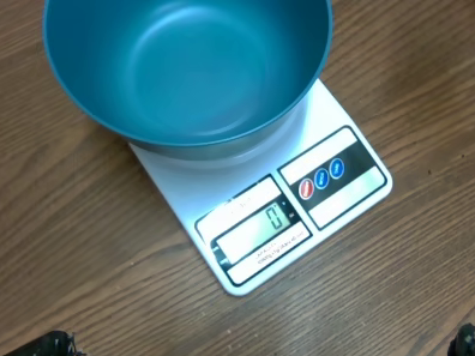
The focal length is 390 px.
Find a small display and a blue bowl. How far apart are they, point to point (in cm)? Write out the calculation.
Small display: pixel (269, 222), depth ≈ 28.3 cm
Blue bowl: pixel (186, 71), depth ≈ 28.6 cm
Difference across the image ≈ 12.7 cm
Depth difference = 28.6 − 28.3 = 0.3 cm
Distance = √(difference across the image² + depth difference²) = √(12.7² + 0.3²) = 12.7 cm
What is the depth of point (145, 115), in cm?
27.5
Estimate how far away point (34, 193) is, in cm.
30.0
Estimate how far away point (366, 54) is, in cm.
34.3
